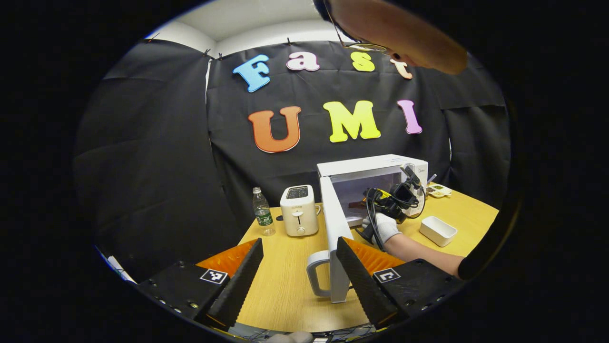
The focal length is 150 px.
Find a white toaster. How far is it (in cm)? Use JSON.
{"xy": [297, 203], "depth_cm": 46.7}
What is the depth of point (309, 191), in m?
0.56
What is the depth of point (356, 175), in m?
0.43
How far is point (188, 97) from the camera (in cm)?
55.0
